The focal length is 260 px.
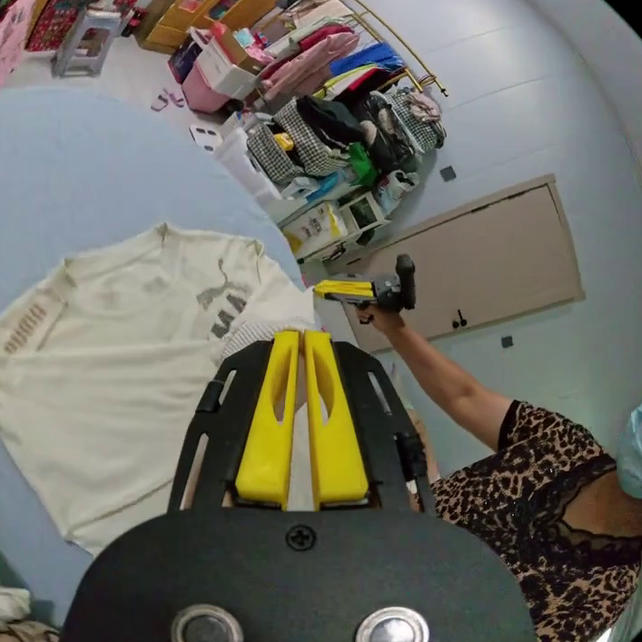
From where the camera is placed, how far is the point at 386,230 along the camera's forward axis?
225.5cm

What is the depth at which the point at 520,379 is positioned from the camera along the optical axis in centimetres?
214.8

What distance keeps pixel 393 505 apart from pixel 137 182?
0.588 m

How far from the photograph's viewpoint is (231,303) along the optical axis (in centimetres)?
50.0

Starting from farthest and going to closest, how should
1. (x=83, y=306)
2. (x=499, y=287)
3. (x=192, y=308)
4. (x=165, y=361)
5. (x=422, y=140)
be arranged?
(x=499, y=287) → (x=422, y=140) → (x=192, y=308) → (x=165, y=361) → (x=83, y=306)

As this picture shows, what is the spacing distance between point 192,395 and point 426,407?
2508mm

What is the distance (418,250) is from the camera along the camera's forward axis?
220.9cm

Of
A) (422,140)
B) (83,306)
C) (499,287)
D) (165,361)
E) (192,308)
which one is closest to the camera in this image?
(83,306)

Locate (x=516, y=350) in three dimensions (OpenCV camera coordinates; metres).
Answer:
(1.908, 0.246, 2.093)

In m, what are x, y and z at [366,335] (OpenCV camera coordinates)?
(0.496, 0.153, 2.780)

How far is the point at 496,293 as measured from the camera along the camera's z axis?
201.6cm

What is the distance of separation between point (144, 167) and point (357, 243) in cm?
192.9

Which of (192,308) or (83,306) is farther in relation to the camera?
(192,308)

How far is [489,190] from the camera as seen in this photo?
1756 mm

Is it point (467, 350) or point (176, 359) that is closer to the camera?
point (176, 359)

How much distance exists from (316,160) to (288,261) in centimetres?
100.5

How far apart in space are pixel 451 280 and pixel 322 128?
5.413 ft

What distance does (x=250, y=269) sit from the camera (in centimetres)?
56.9

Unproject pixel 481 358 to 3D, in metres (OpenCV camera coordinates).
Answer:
(1.606, 0.343, 2.273)

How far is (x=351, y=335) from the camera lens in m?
2.780

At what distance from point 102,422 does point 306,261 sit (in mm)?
2149

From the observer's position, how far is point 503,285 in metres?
1.963

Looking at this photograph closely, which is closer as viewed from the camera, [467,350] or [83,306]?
[83,306]
